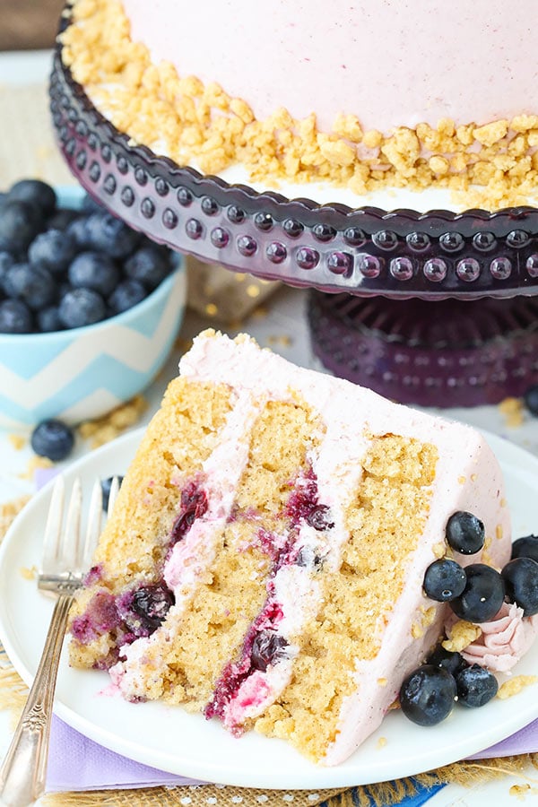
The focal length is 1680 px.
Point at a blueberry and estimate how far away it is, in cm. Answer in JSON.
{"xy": [428, 695], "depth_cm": 46.6}
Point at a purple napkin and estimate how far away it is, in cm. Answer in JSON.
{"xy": [97, 766], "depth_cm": 48.0}
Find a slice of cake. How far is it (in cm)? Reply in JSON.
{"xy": [282, 550], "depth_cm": 49.3}
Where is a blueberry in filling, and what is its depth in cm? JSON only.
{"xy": [188, 511], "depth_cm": 50.0}
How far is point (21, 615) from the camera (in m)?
0.507
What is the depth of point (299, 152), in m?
0.515
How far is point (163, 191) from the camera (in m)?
0.522
